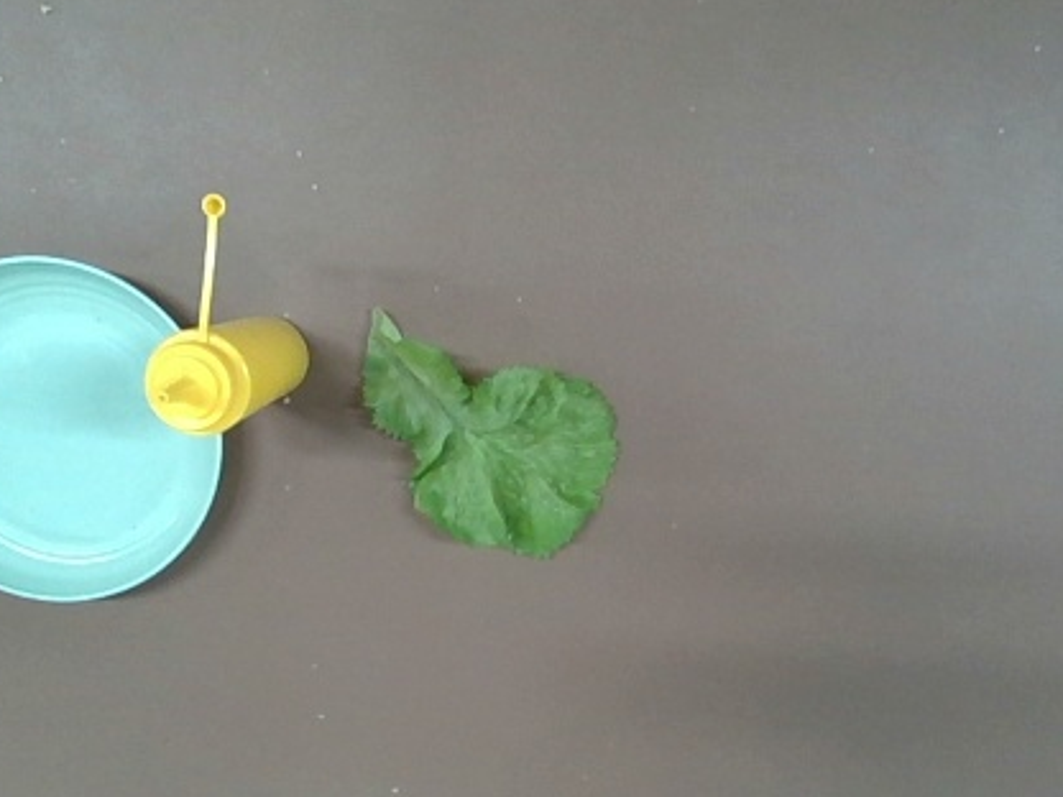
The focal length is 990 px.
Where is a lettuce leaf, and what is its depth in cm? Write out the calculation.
Location: (509, 461)
Edge pixels: (365, 407), (604, 488)
Apparent span = √((604 - 365)² + (488 - 407)²) = 252 px
Physical span ≈ 14.8 cm
Depth = focal length × physical span / apparent span = 990 × 14.8 / 252 = 58.1 cm
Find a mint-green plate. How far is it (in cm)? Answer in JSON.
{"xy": [31, 440], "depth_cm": 57.9}
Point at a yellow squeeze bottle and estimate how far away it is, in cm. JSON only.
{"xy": [228, 371], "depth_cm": 43.1}
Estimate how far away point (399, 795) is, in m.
0.633
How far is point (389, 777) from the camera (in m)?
0.630
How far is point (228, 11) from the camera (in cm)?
53.5
